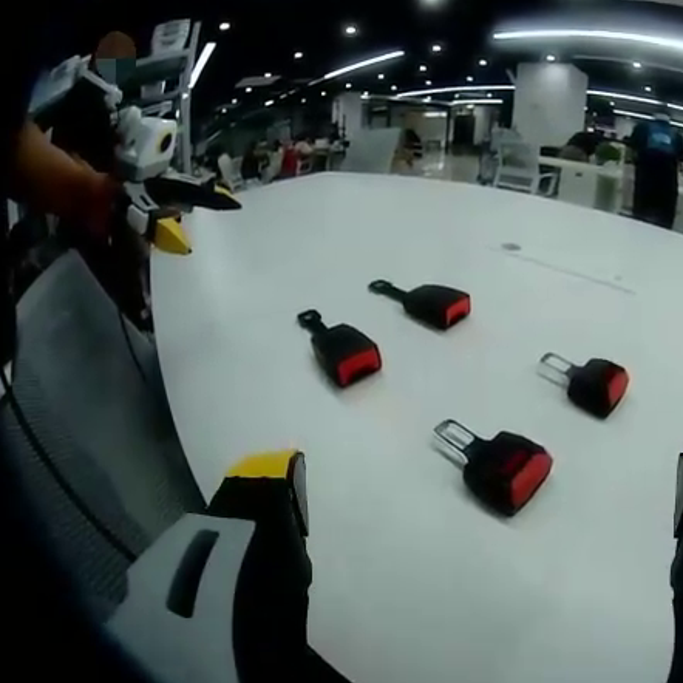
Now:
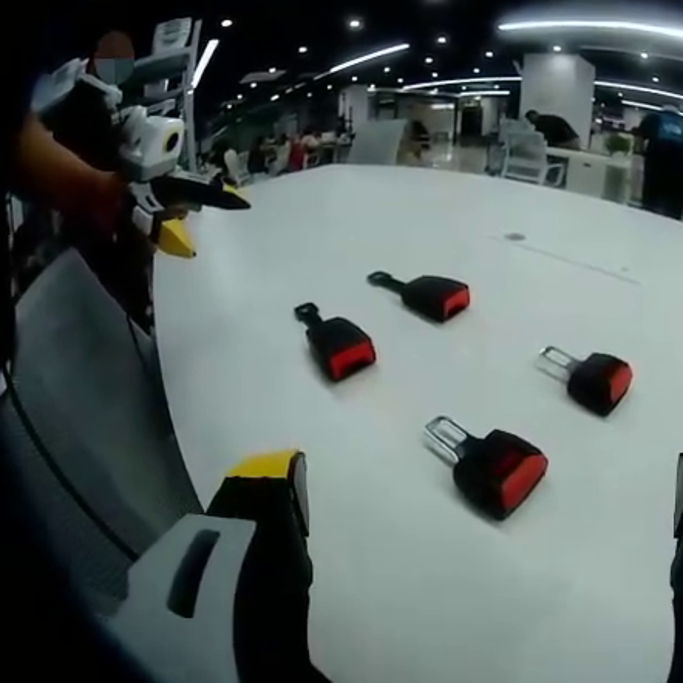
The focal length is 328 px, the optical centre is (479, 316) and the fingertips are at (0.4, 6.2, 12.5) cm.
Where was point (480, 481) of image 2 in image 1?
[490, 480]
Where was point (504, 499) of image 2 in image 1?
[513, 497]
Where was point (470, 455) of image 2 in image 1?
[479, 456]
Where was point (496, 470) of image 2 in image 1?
[505, 470]
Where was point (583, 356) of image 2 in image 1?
[581, 362]
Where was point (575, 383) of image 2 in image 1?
[576, 388]
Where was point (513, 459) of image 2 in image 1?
[521, 459]
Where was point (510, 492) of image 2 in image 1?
[519, 489]
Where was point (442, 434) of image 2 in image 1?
[451, 437]
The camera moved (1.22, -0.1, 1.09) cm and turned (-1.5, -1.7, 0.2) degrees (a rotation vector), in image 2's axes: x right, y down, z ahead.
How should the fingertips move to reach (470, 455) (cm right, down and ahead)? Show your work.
Match in image 1: (479, 456)
Lens distortion: small
Without the rotation = (479, 456) rotated by (1.5, 1.7, -0.2) degrees = (489, 446)
Disparity in x = 489 - 470 = 19 px
Pixels from centre = 489 - 479 = 10 px
Depth = (focal length * move right - pixels from centre * move ahead) / disparity = (328 * 1.22 - 10 * 1.09) / 19 = (400.16 - 10.9) / 19 = 389.26 / 19 = 20.5 cm
Right of the camera ~ -0.6 cm
Down from the camera ~ 9.3 cm
From the fingertips = (right, down, depth) - fingertips = (-0.6, 9.3, 20.5) - (0.4, 6.2, 12.5) = (-1.0, 3.1, 8.0) cm
If I closed now, would that point be between the fingertips? no
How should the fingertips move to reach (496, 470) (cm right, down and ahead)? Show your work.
Match in image 1: (505, 470)
Lens distortion: small
Without the rotation = (505, 470) rotated by (1.5, 1.7, -0.2) degrees = (515, 460)
Disparity in x = 515 - 496 = 19 px
Pixels from centre = 515 - 479 = 36 px
Depth = (focal length * move right - pixels from centre * move ahead) / disparity = (328 * 1.22 - 36 * 1.09) / 19 = (400.16 - 39.24) / 19 = 360.92 / 19 = 19.0 cm
Right of the camera ~ 1.1 cm
Down from the camera ~ 9.7 cm
From the fingertips = (right, down, depth) - fingertips = (1.1, 9.7, 19.0) - (0.4, 6.2, 12.5) = (0.7, 3.5, 6.5) cm
If I closed now, would that point be between the fingertips? no
